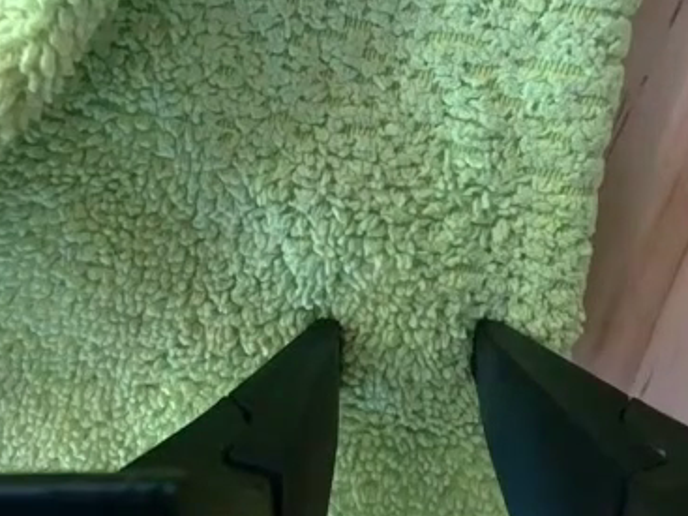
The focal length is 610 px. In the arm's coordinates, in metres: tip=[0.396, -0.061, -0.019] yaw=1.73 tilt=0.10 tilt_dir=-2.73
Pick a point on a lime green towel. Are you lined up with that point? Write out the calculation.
Lime green towel: pixel (156, 130)
Spot straight below the gripper: (418, 351)
Gap right in the image ≈ -0.044 m
Gap up in the image ≈ 0.040 m
Image right, in the arm's axes = (cos(yaw), sin(yaw)) = (cos(1.73), sin(1.73)) = (-0.159, 0.987)
Image up, in the arm's axes = (-sin(yaw), cos(yaw)) = (-0.987, -0.159)
Move = gap right * image right + gap up * image up = -0.044 * (-0.159, 0.987) + 0.040 * (-0.987, -0.159) = (-0.032, -0.050) m
Goal = tip + move = (0.396, -0.061) + (-0.032, -0.050) = (0.364, -0.111) m
Distance to move = sqrt((-0.032)^2 + (-0.050)^2) = 0.059 m
Lined up (within 0.02 m)? 0.059 >= 0.02, so no
